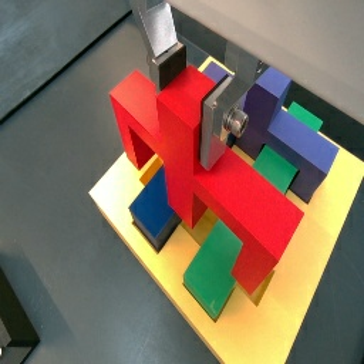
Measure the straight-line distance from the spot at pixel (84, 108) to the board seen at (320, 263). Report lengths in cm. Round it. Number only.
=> 37
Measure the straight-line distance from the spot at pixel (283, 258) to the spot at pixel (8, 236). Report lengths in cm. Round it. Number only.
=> 34
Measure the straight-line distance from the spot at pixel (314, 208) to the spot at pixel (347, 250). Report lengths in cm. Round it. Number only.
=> 8
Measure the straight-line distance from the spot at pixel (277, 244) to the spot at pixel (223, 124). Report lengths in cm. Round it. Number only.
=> 6
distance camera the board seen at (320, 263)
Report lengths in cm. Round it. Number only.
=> 22
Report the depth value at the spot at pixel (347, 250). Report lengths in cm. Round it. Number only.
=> 27
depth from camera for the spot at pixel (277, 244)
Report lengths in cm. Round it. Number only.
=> 13
